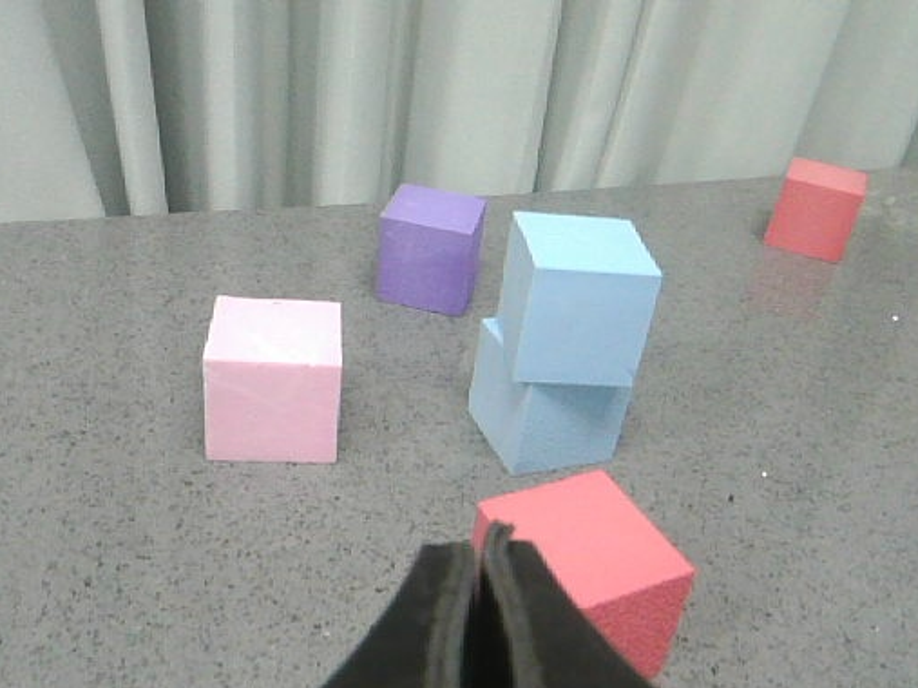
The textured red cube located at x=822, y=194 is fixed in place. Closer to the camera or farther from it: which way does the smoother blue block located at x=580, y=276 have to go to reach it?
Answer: farther
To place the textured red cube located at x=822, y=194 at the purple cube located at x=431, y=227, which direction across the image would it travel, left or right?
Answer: left
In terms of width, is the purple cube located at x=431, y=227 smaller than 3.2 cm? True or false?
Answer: false
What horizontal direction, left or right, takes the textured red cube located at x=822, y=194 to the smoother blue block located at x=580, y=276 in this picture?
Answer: left
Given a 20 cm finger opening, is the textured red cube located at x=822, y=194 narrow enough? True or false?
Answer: true
